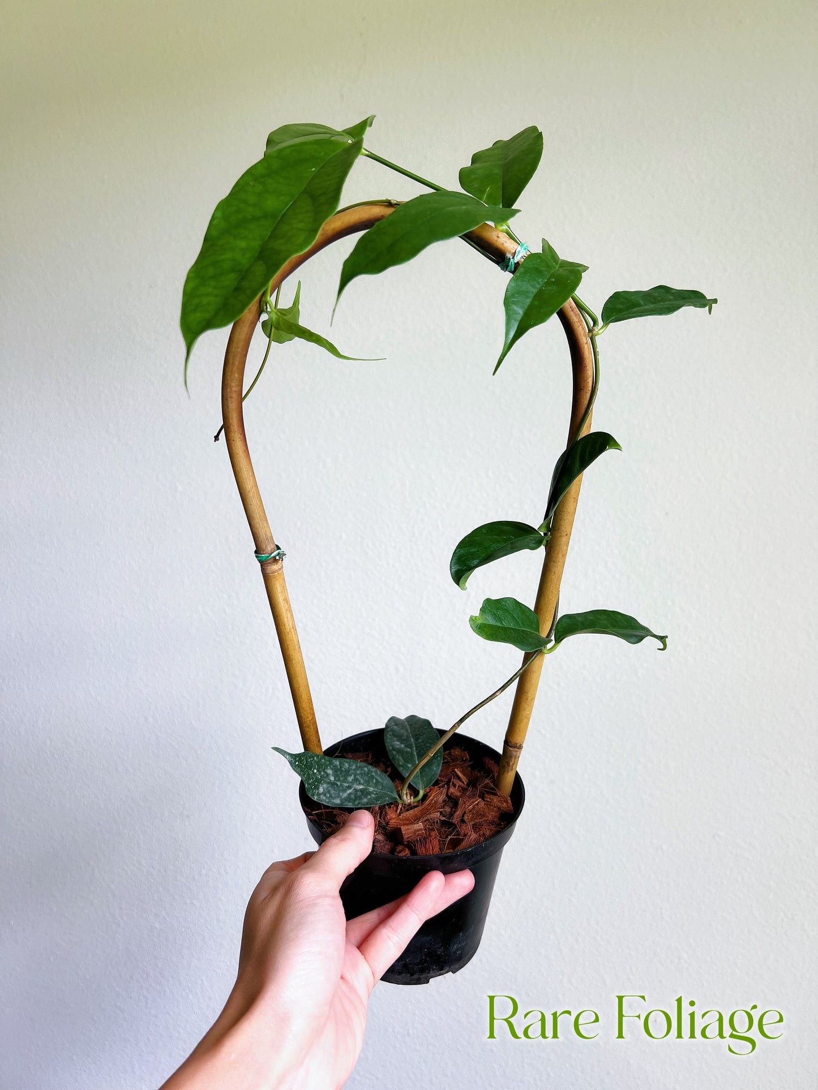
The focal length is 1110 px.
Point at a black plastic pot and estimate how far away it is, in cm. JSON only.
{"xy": [408, 871], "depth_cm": 61.2}
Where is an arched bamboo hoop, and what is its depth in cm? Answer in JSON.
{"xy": [261, 523], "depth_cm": 59.8}
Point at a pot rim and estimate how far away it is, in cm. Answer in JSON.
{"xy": [444, 856], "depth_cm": 60.1}
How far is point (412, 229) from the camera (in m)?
0.434
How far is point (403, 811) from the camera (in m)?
0.650
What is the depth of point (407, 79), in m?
0.838
